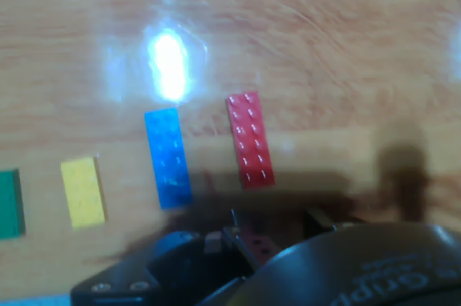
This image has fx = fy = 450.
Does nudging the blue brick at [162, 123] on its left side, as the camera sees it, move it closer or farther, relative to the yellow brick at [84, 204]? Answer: farther
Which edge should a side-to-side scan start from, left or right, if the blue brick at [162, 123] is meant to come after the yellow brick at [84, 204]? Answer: left
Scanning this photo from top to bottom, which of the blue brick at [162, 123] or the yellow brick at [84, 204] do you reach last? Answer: the yellow brick
